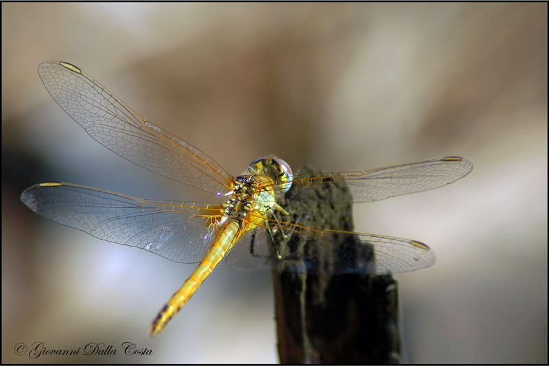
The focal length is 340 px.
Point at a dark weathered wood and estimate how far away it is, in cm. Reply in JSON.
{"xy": [335, 297], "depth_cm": 4.6}
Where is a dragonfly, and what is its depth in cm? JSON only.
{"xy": [223, 219], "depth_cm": 5.0}
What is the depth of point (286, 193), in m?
0.052
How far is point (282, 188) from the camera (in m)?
0.051
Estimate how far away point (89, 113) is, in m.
0.050
